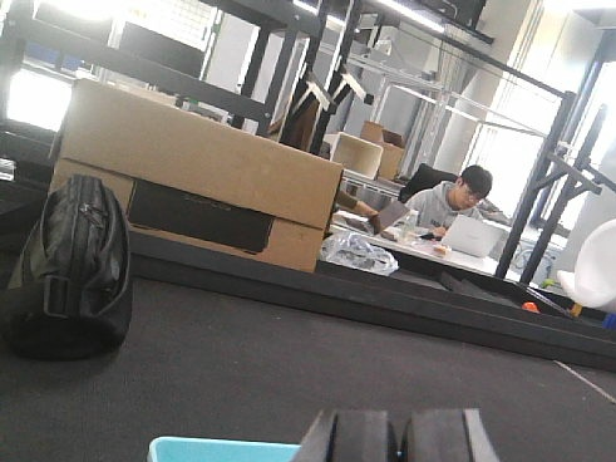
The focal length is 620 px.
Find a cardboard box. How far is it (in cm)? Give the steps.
Position in the image: (201, 162)
Endpoints: (58, 136), (326, 224)
Apparent span = √((326 − 58)² + (224 − 136)²) = 282 px
Actual span ≈ 47.4 cm
Depth = focal length × actual span / apparent span = 620 × 47.4 / 282 = 104.2 cm
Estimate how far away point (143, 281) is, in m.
1.068
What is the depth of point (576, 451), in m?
1.012
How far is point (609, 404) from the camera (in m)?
1.341
